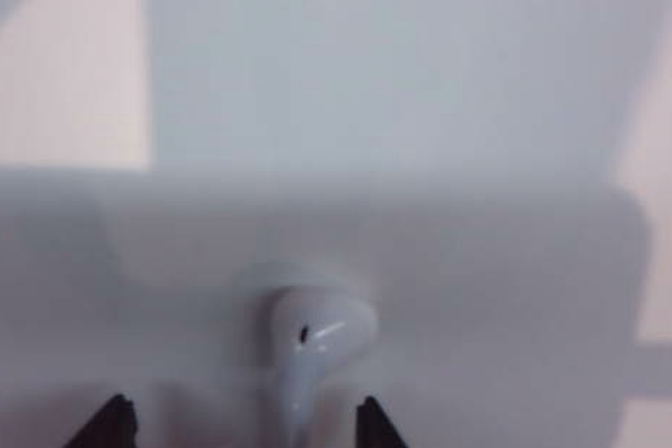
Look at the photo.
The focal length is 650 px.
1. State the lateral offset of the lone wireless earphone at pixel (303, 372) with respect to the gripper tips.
right 0.8 cm
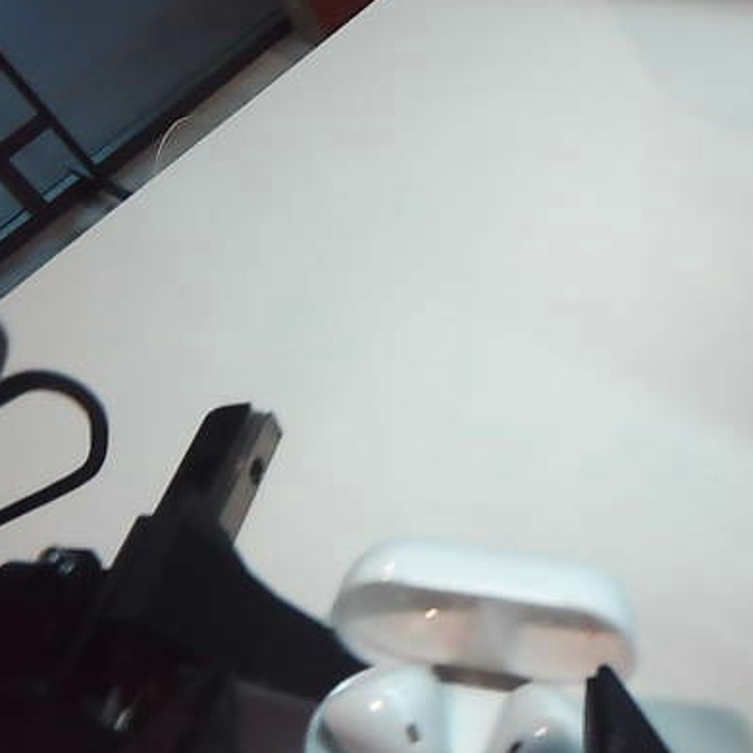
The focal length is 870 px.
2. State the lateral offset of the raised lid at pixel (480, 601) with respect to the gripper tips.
right 0.6 cm
